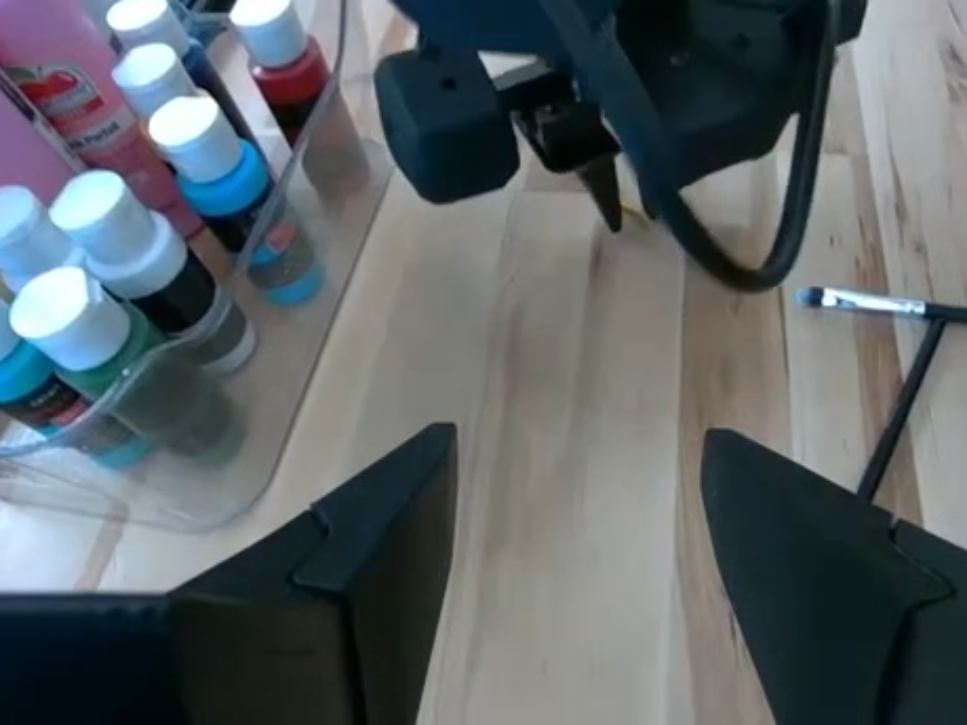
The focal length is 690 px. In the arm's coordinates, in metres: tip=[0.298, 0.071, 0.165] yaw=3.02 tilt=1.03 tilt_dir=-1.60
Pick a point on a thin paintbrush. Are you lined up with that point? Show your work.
Thin paintbrush: at (812, 296)
Spot straight below the gripper: (622, 692)
Gap right in the picture ≈ 0.095 m
Gap up in the picture ≈ 0.150 m
Picture right, in the arm's axes = (cos(yaw), sin(yaw)) = (cos(3.02), sin(3.02)) = (-0.993, 0.121)
Picture up, in the arm's axes = (-sin(yaw), cos(yaw)) = (-0.121, -0.993)
Move = gap right * picture right + gap up * picture up = 0.095 * (-0.993, 0.121) + 0.150 * (-0.121, -0.993) = (-0.112, -0.137) m
Target = tip + move = (0.298, 0.071) + (-0.112, -0.137) = (0.186, -0.066) m
Distance to move = sqrt((-0.112)^2 + (-0.137)^2) = 0.177 m
Lined up (within 0.02 m)? 0.177 >= 0.02, so no
